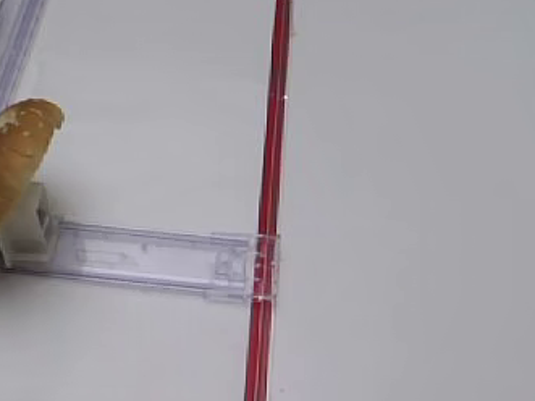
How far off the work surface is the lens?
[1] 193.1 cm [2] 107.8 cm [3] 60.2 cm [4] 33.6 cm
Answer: [4] 33.6 cm
